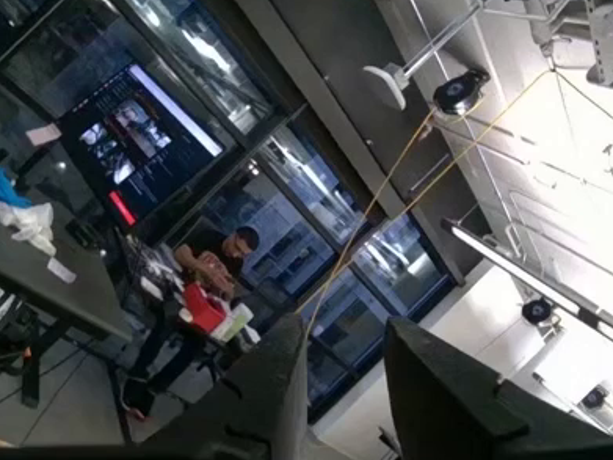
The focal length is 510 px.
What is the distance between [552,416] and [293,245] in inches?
154.91

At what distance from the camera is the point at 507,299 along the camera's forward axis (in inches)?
192.79

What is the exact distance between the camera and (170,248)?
11.279 feet

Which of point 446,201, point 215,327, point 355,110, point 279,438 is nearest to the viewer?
point 279,438

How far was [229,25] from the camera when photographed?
344.1cm

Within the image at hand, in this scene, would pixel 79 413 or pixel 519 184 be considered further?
pixel 519 184

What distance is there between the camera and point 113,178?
51.02 inches

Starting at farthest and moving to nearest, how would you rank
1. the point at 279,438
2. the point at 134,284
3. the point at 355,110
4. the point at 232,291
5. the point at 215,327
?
1. the point at 355,110
2. the point at 232,291
3. the point at 215,327
4. the point at 134,284
5. the point at 279,438

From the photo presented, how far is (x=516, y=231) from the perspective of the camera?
442.3 centimetres

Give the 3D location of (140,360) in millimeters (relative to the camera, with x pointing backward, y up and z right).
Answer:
(-3166, -820, -1049)

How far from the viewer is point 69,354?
2941 mm

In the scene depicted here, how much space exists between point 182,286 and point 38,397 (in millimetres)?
881

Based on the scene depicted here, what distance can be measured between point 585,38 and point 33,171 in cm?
319.2

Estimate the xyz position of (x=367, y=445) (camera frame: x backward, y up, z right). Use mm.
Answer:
(-5137, -2203, 624)

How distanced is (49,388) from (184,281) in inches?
34.52

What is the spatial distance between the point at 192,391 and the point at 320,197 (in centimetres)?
173.1

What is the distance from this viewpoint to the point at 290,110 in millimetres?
3762

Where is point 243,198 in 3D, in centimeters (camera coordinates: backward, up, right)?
(-376.8, 23.1, -46.5)

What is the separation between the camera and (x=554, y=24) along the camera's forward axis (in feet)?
7.149

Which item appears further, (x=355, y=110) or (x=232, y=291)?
(x=355, y=110)

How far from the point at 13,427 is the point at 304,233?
239.2 centimetres

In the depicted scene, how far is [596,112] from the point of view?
2.687m

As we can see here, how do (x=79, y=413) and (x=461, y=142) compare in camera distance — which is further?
(x=461, y=142)
